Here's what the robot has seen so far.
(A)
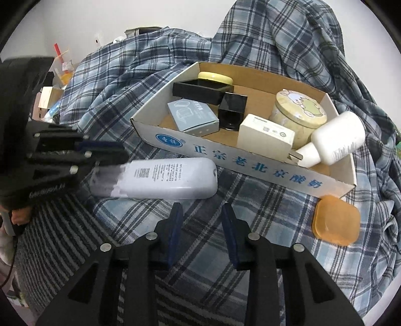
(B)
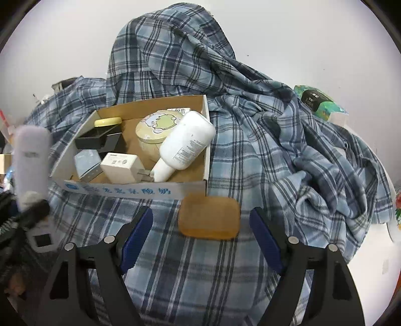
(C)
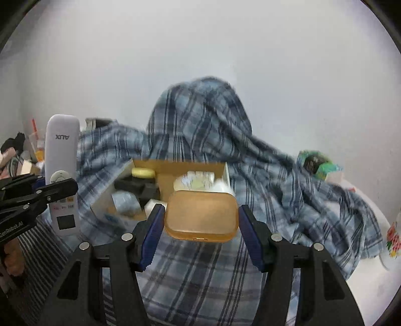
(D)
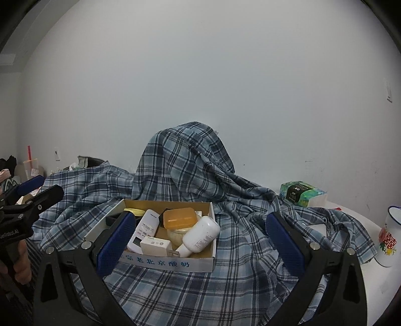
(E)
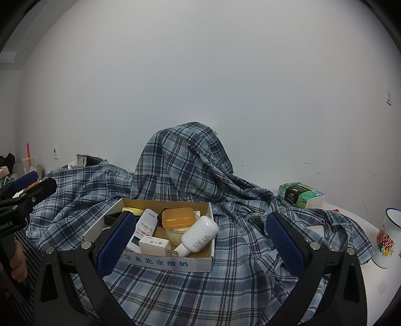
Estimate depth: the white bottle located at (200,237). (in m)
0.220 metres.

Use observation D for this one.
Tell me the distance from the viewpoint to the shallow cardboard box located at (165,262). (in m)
0.197 metres.

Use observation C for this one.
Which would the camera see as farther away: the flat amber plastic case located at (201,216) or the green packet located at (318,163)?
The green packet.

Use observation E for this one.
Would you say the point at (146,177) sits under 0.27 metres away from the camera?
No.

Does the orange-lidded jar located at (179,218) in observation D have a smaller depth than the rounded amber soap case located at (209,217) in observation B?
No.

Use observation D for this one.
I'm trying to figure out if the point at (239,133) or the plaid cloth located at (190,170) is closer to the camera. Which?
The plaid cloth located at (190,170).

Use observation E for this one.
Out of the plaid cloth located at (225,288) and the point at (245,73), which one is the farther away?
The point at (245,73).

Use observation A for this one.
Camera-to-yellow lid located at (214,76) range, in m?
0.206 metres.

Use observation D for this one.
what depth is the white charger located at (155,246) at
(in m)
0.209 metres.

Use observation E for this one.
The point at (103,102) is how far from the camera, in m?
0.544 metres.

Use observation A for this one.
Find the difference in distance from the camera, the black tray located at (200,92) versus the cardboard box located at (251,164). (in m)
0.053 metres.

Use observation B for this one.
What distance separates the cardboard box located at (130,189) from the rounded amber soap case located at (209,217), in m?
0.086 metres.

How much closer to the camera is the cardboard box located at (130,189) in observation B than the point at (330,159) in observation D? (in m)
0.292 metres.

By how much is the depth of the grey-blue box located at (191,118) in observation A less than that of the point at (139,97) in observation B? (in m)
0.118 metres.

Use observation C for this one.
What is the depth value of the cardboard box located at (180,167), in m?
0.358 metres.

